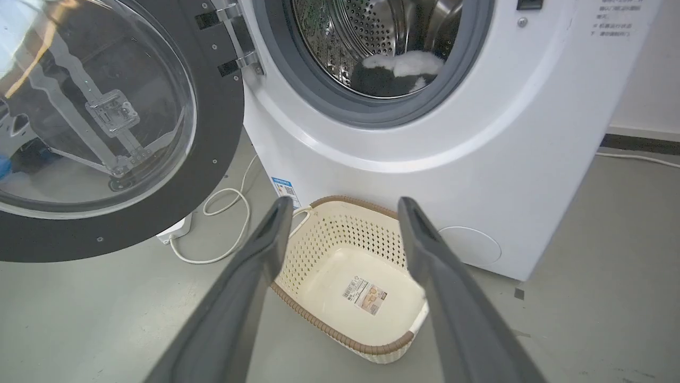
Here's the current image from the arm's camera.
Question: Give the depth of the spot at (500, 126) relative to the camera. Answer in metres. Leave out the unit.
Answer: 0.319

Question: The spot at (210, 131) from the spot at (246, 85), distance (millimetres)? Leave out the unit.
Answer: 141

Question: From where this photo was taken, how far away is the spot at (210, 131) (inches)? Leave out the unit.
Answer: 17.3

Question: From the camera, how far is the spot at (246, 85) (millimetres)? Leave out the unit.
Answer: 522

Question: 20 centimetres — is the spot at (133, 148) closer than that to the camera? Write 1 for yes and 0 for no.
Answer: 0

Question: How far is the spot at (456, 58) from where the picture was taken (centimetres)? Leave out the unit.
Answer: 30.6

